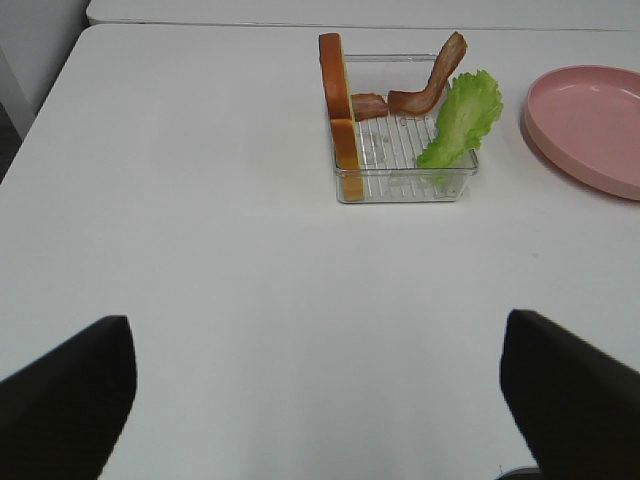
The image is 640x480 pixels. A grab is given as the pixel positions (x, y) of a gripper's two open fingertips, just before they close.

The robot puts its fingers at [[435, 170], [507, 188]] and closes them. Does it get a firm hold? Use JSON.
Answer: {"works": false, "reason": "misses"}

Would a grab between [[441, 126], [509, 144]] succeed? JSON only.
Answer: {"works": true}

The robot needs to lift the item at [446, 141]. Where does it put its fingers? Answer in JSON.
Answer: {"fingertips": [[320, 132], [359, 123]]}

